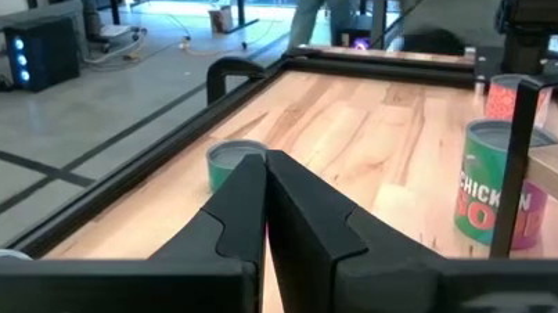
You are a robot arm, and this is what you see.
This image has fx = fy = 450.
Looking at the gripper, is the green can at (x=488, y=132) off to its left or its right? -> right
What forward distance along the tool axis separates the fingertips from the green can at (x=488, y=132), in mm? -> roughly 240mm
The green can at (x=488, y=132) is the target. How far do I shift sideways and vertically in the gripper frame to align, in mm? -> right 210mm, then down 101mm
